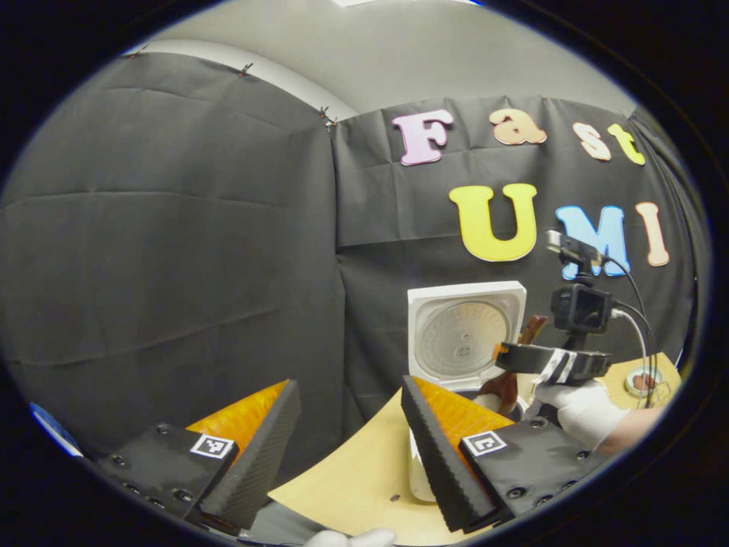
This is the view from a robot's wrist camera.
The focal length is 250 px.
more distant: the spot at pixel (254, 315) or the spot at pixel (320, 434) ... The spot at pixel (320, 434).
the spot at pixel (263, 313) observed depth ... 77.2 centimetres.
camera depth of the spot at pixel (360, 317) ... 111.0 centimetres.
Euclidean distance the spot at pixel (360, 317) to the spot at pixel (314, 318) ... 23.2 centimetres.
